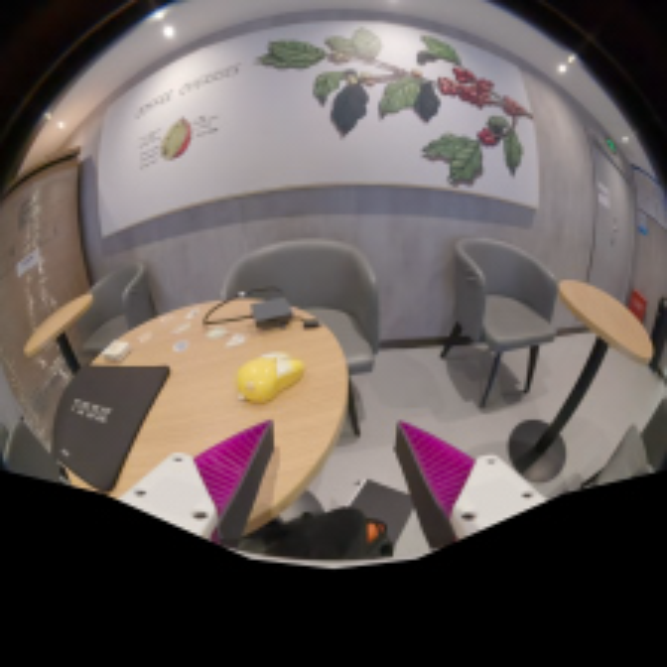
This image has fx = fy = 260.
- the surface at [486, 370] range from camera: 149.9cm.
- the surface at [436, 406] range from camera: 131.1cm.
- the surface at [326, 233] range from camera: 134.3cm.
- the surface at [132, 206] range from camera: 112.3cm.
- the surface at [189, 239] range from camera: 132.2cm.
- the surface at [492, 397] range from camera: 130.3cm.
